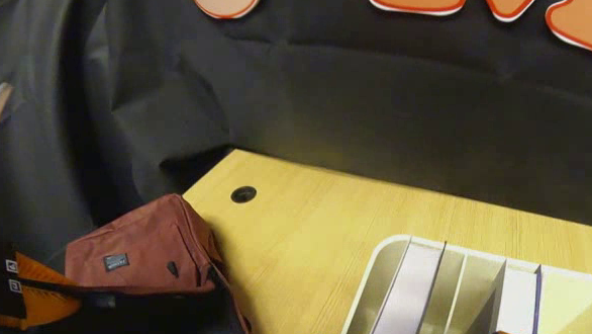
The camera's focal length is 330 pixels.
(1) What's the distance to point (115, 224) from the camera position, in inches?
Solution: 20.6 in or so.
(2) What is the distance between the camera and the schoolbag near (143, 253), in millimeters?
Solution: Maybe 464 mm.
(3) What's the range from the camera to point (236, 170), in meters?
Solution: Somewhere near 0.784 m.
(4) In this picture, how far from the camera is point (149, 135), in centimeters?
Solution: 77.0 cm or so.
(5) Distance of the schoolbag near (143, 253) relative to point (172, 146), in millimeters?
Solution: Just about 396 mm.
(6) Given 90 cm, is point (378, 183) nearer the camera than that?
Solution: Yep.
